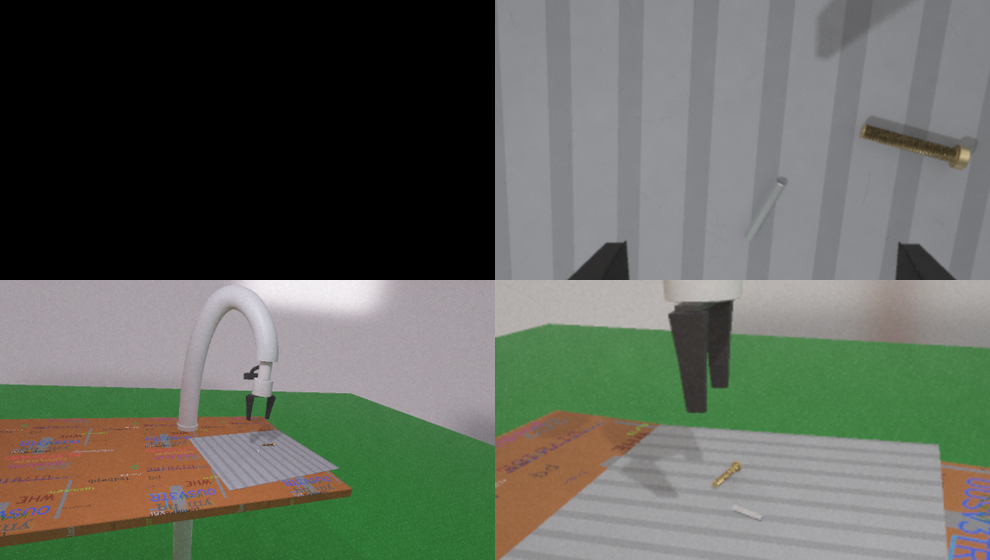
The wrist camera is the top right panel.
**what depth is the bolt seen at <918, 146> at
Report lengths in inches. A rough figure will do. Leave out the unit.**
10

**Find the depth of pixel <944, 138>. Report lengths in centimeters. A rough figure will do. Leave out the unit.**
25

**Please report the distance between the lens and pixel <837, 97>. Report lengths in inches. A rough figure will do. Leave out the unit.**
10

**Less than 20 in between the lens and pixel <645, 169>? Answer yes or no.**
yes

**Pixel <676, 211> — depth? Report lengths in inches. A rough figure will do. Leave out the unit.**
11

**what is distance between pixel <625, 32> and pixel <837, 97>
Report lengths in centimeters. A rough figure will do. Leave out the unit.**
11

